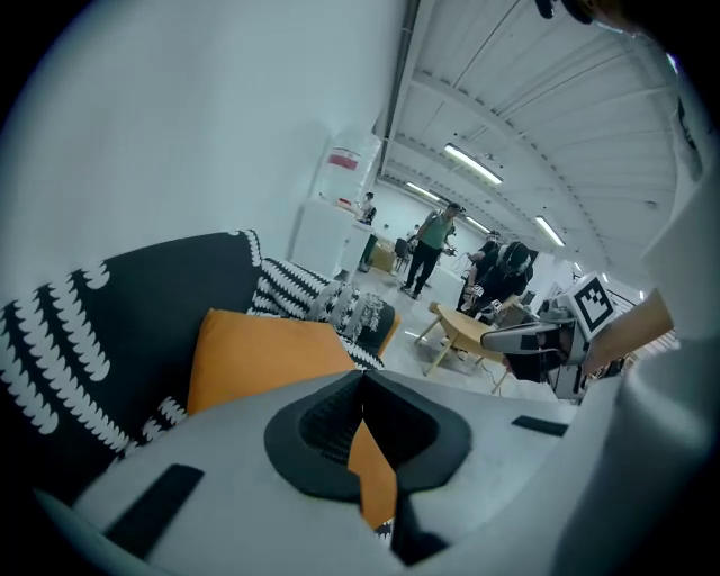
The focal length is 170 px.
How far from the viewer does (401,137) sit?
2885 mm

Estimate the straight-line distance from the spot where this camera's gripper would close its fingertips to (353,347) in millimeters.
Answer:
519

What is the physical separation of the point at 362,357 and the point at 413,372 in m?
0.77

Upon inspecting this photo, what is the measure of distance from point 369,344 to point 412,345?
0.98 metres

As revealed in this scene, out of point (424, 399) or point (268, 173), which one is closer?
point (424, 399)

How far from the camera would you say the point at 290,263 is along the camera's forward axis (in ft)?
2.11

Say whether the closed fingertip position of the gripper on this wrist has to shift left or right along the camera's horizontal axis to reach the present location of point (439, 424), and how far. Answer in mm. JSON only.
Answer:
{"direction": "right", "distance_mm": 21}

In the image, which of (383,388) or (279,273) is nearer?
(383,388)

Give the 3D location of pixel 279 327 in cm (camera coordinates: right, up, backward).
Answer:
(-20.4, -10.9, -39.8)

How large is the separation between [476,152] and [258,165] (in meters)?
3.57

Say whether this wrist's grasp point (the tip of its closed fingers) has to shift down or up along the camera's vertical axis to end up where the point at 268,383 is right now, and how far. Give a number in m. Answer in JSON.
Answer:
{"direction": "down", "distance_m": 0.125}

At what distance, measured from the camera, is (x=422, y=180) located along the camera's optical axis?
414.9 cm

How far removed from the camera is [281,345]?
353mm

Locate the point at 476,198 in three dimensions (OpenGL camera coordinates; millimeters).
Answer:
(3101, 2312, -3764)

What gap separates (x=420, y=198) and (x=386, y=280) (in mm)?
2935

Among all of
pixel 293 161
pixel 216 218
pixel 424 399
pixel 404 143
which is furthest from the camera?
pixel 404 143

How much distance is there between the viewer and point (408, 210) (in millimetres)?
4420

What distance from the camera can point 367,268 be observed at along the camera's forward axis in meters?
3.04

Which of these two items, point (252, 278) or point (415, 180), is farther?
point (415, 180)

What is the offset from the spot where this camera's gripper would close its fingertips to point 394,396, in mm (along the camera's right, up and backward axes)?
(9, -3, 34)

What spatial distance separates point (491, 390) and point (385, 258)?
9.375ft

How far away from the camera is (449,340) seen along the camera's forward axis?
110.5 centimetres

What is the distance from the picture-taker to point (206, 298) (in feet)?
1.12

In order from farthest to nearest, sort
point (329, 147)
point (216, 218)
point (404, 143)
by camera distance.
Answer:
point (404, 143)
point (329, 147)
point (216, 218)

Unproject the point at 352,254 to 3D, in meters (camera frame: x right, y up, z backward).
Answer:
(-0.095, 0.357, -2.007)

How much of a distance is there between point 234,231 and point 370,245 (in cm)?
279.3

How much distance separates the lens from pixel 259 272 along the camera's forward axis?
56.5 centimetres
